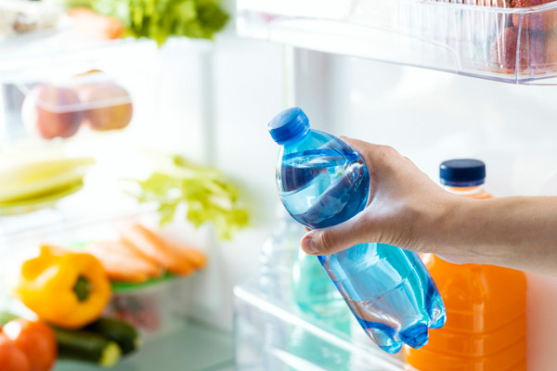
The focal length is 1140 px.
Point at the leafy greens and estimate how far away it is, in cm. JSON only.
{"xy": [194, 195], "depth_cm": 129.1}
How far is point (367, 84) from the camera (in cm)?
112.9
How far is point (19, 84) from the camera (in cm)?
121.7
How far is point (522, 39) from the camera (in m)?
0.859
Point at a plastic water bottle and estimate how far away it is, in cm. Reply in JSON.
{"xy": [357, 267], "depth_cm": 92.9}
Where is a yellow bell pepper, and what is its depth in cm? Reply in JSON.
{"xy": [64, 287], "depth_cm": 125.7}
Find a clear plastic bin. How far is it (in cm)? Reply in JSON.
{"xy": [152, 305], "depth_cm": 137.5}
